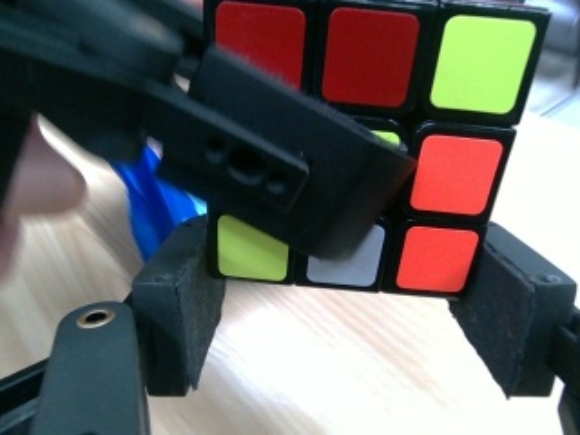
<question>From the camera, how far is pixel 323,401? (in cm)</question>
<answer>About 16.9 centimetres.</answer>
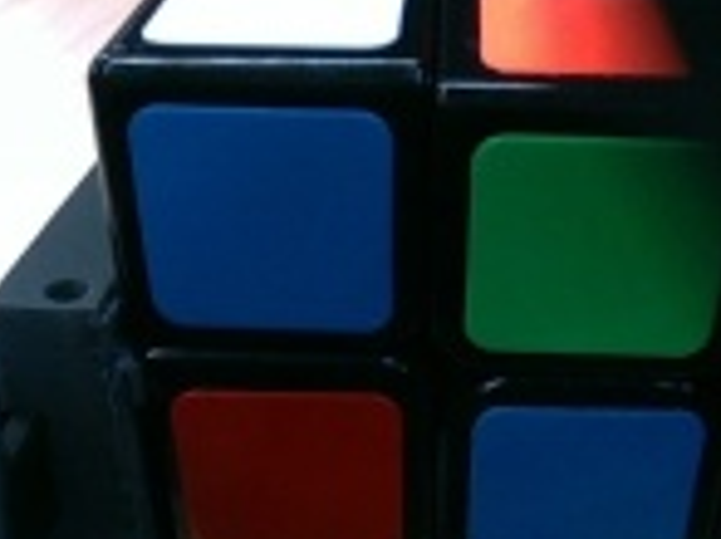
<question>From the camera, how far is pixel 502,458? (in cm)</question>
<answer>About 7.6 centimetres.</answer>
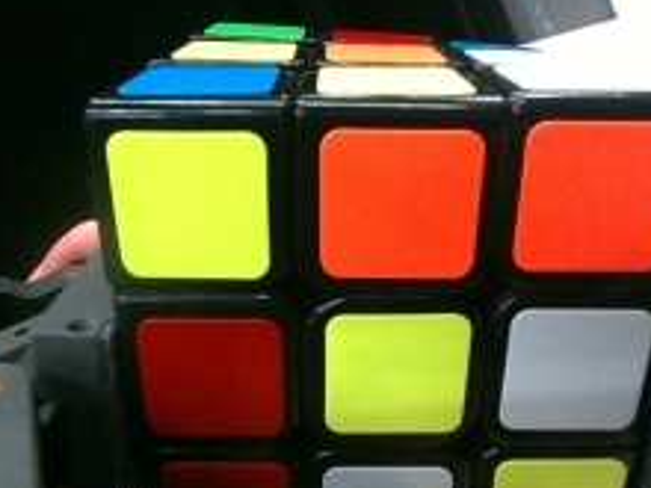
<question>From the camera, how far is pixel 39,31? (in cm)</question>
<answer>About 106.5 centimetres.</answer>
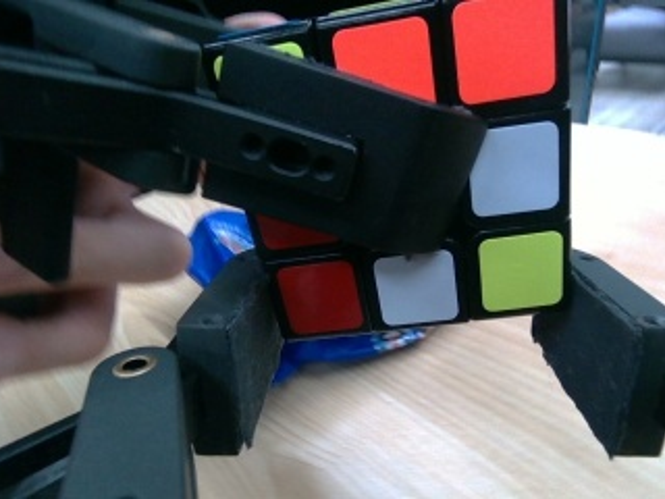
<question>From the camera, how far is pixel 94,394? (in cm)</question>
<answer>About 6.3 centimetres.</answer>
